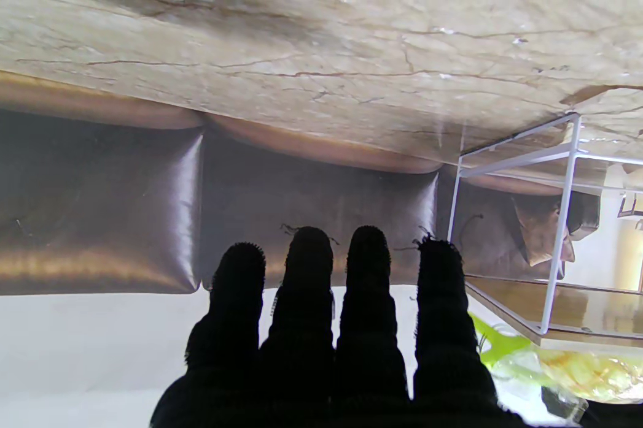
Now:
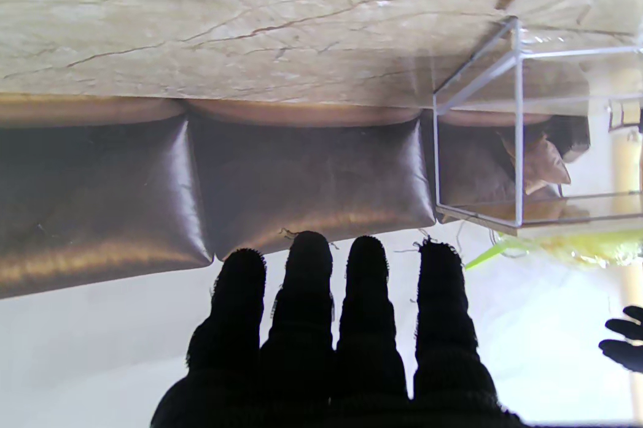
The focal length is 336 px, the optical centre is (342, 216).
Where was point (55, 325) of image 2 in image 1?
[10, 334]
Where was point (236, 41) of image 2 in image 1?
[276, 77]
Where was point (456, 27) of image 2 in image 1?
[511, 109]
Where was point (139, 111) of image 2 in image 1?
[155, 117]
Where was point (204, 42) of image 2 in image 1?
[242, 71]
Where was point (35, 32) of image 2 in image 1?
[58, 28]
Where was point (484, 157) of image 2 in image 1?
[495, 221]
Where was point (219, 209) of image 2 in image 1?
[217, 234]
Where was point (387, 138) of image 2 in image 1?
[403, 187]
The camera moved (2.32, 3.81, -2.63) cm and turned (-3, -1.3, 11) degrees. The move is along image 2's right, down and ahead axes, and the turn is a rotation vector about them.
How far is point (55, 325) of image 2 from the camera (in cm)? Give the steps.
Match in image 1: (10, 334)
Lens distortion: too large to triangulate
Depth ≈ 35.9 cm
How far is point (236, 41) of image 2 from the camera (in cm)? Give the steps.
Match in image 1: (276, 77)
Lens distortion: small
Corrected for the turn = (276, 77) rotated by (3, 1.3, -11) degrees = (255, 72)
Disparity in y = 72 - 41 = 31 px
Pixels from centre = 72 - 216 = -144 px
Depth = (focal length * move down - pixels from centre * move ahead) / disparity = (336 * 3.81 - (-144) * (-2.63)) / 31 = (1280.16 - 378.72) / 31 = 901.44 / 31 = 29.1 cm
